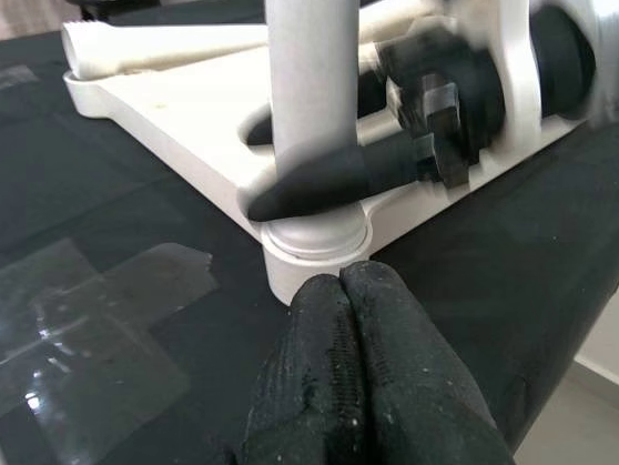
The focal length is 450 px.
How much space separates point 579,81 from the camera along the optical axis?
0.504 feet

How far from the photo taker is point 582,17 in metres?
0.148

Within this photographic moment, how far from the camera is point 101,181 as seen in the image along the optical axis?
0.997 ft

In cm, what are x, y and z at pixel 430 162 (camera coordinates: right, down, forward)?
(3.9, -2.3, 14.5)

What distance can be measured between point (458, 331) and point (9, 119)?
0.399 meters

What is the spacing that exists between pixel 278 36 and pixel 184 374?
132mm

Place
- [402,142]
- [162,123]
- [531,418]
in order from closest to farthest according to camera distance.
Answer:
[402,142]
[531,418]
[162,123]

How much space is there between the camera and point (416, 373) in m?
0.061

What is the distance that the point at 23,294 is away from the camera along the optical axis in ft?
0.725

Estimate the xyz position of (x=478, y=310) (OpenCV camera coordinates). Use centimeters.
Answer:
(7.8, 3.6, 20.7)

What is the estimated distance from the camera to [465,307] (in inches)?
8.21

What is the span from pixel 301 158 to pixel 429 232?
0.403ft

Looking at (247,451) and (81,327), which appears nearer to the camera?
(247,451)

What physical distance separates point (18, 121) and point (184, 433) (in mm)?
343

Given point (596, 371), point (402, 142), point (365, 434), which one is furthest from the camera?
point (596, 371)

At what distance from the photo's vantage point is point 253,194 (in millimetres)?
160

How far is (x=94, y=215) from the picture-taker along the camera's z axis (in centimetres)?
27.3

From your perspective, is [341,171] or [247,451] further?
[341,171]

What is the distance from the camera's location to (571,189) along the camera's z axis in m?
0.283

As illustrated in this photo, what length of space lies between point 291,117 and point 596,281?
178mm

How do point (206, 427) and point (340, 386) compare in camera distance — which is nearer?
point (340, 386)

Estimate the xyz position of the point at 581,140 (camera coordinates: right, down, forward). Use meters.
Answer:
(0.202, -0.068, 0.330)

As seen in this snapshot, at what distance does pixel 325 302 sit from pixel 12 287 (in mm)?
211
